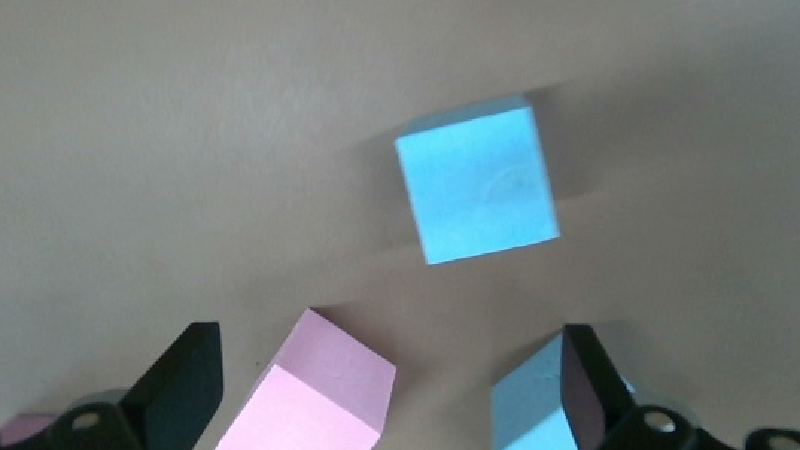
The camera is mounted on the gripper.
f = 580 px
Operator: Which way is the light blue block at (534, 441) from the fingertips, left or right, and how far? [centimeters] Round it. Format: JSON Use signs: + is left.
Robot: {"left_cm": -6}
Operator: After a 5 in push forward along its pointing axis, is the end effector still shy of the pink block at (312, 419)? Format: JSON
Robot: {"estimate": false}
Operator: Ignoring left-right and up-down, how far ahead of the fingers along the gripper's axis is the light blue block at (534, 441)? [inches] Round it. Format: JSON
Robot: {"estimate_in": 4}
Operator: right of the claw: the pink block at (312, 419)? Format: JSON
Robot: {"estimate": false}
